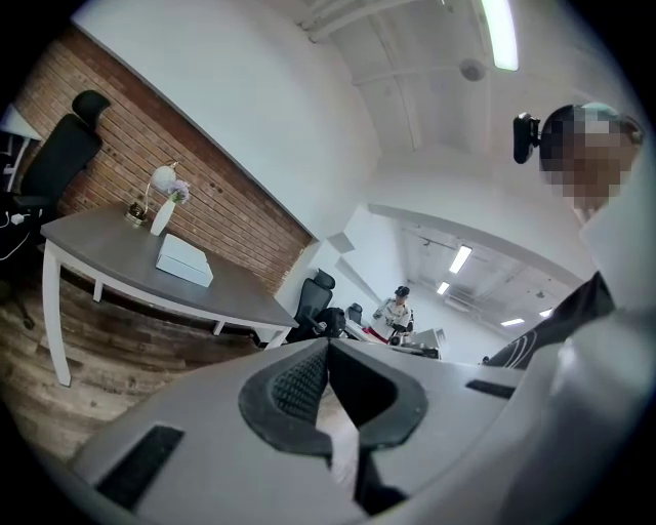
* **pixel x=277, y=207 or pixel x=462, y=321 nearer camera:** pixel x=277, y=207
* **sensor-to-pixel x=337, y=153 distance:** 1.5 meters
* **shallower of pixel x=400, y=304 and the small white block at pixel x=183, y=258:** the small white block at pixel x=183, y=258
* **camera-to-pixel x=418, y=194 distance:** 1.5 meters
